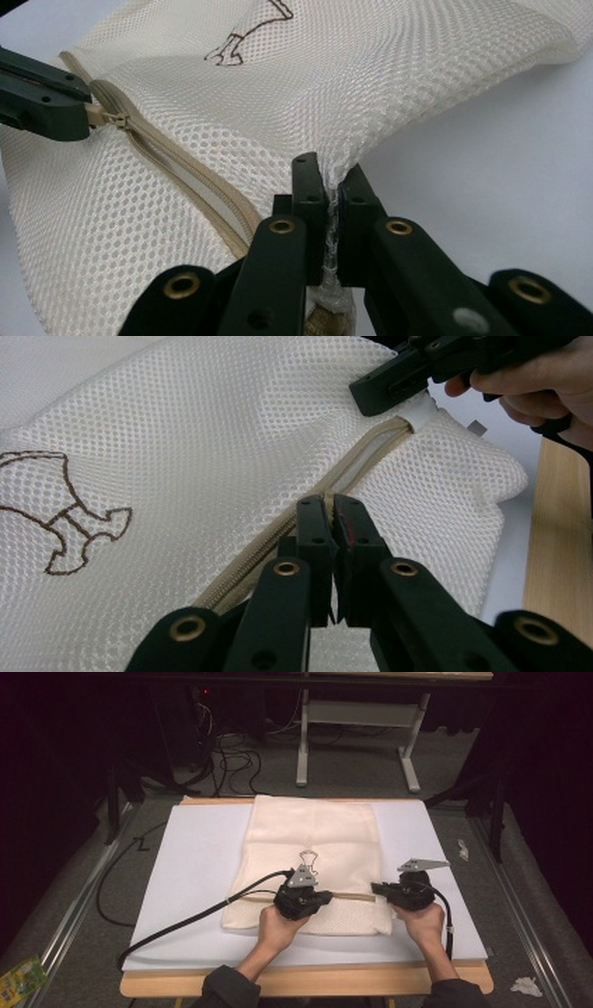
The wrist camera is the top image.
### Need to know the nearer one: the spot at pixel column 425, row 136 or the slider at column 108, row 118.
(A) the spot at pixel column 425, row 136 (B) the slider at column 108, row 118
B

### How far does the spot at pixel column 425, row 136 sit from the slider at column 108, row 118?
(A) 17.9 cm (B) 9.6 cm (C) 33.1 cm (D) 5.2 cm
A

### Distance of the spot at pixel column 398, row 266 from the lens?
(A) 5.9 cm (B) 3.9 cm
A

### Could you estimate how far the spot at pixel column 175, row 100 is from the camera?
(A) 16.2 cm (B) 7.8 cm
A

